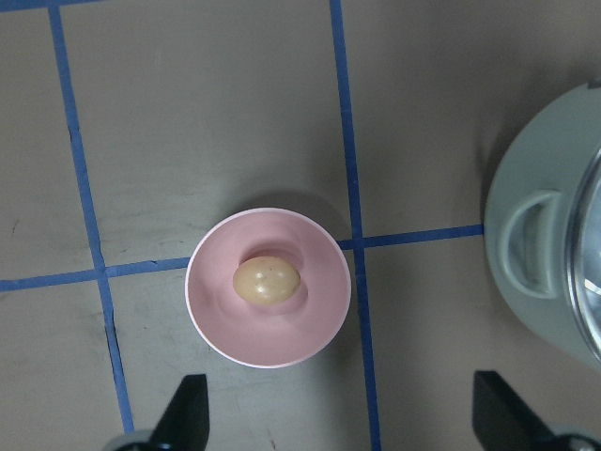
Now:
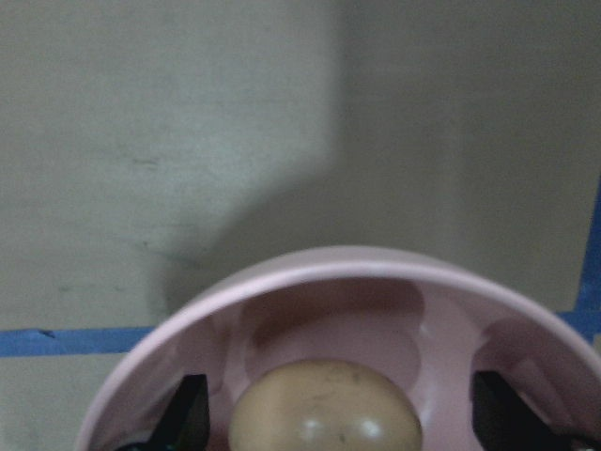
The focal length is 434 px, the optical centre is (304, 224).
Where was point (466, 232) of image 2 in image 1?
[304, 210]
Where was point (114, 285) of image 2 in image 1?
[179, 240]
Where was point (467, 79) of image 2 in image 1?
[294, 158]
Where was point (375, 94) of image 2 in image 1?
[264, 166]
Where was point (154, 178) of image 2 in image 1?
[193, 199]
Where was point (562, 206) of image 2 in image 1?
[337, 198]
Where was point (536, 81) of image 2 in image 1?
[317, 157]
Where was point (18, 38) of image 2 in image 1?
[149, 158]
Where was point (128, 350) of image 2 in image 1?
[184, 267]
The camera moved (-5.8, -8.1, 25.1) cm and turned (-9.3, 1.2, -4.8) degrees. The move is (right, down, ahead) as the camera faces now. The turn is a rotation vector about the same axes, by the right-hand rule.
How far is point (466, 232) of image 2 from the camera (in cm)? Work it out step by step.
Same point in image 1: (304, 210)
Lens distortion: small
Corrected for the turn = (304, 210) rotated by (9.3, -1.2, 4.8) degrees = (299, 138)
Disparity in x = 299 − 466 = -167 px
Pixels from centre = 299 − 304 = -5 px
Depth = (focal length × move right − pixels from centre × move ahead) ÷ disparity = (434 × (-5.8) − (-5) × 25.1) ÷ (-167) = (-2517.2 − (-125.5)) ÷ (-167) = -2391.7 ÷ (-167) = 14.3 cm
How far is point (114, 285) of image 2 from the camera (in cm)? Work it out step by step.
Same point in image 1: (179, 240)
Lens distortion: small
Corrected for the turn = (179, 240) rotated by (9.3, -1.2, 4.8) degrees = (170, 158)
Disparity in y = 158 − 285 = -127 px
Pixels from centre = 158 − 224 = -66 px
Depth = (focal length × move down − pixels from centre × move ahead) ÷ disparity = (434 × (-8.1) − (-66) × 25.1) ÷ (-127) = (-3515.4 − (-1656.6)) ÷ (-127) = -1858.8 ÷ (-127) = 14.6 cm
